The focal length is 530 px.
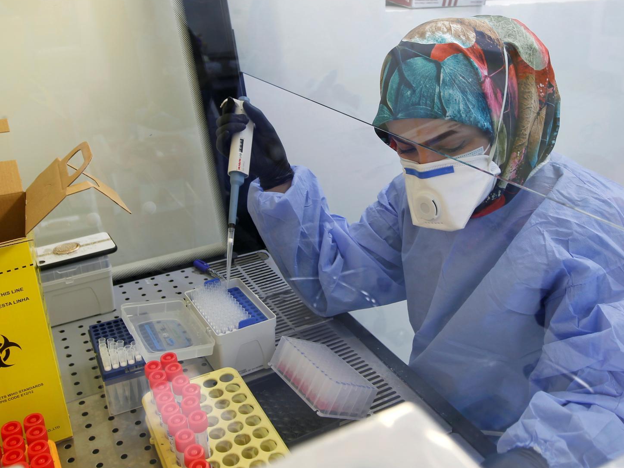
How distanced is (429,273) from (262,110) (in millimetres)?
513

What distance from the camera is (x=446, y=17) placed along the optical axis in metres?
0.82

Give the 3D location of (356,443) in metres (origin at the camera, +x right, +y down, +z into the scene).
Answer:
(0.03, 0.13, 0.33)

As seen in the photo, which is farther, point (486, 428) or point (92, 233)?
point (92, 233)

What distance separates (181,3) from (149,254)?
2.16 feet

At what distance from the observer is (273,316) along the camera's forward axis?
3.10 ft

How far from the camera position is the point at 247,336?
0.90m

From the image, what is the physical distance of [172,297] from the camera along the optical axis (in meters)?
1.12

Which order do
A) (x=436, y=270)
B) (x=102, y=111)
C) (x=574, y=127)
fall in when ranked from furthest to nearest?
(x=102, y=111), (x=436, y=270), (x=574, y=127)

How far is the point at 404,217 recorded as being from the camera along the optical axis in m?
1.08

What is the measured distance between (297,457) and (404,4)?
32.2 inches

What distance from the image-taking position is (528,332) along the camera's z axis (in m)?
0.76

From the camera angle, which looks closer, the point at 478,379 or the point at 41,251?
the point at 478,379

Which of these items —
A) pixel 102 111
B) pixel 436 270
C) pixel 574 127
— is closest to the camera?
pixel 574 127

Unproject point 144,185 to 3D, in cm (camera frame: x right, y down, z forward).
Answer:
(-46, -13, 140)

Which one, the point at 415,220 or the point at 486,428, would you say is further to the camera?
the point at 415,220

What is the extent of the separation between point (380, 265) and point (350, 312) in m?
0.14

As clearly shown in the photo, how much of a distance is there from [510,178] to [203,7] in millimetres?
939

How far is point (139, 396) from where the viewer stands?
85cm

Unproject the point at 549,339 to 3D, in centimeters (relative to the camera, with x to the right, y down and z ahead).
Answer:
(30, 14, 70)

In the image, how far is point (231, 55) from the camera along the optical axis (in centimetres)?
133

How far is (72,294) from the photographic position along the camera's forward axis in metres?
1.08

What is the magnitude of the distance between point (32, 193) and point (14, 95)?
0.49m
